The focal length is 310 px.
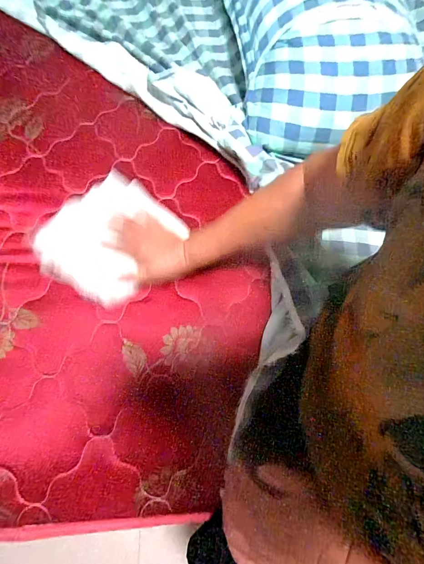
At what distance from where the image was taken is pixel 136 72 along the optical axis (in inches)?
24.31

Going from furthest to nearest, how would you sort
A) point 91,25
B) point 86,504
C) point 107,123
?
point 91,25 > point 107,123 > point 86,504

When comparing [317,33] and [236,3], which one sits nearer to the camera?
[317,33]

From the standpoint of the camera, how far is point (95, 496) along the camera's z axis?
0.390 metres

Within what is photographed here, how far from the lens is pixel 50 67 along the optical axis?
622mm

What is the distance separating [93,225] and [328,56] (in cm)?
45.8

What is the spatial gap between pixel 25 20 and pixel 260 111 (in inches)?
22.46

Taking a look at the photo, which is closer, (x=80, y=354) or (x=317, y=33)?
(x=80, y=354)

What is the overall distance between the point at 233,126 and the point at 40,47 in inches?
18.09

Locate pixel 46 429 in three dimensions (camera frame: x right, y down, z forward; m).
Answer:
(-0.217, 0.194, 0.404)

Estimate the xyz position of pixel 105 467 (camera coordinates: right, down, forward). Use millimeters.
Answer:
(-139, 241, 401)

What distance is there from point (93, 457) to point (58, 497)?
0.057 meters

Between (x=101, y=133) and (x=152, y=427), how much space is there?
1.728 ft

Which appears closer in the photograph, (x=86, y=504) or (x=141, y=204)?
(x=86, y=504)

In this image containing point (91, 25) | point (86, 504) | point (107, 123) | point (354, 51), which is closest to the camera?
point (86, 504)

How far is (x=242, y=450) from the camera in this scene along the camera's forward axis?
36.8cm

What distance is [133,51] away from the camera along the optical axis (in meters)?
0.620

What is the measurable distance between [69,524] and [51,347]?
22.5cm

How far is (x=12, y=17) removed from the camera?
663 millimetres

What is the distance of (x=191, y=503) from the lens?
0.409 meters

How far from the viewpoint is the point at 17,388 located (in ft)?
1.365

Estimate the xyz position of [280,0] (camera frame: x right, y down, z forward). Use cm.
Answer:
(11.9, -49.1, 53.7)

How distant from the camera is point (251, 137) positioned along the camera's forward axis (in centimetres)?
53.2
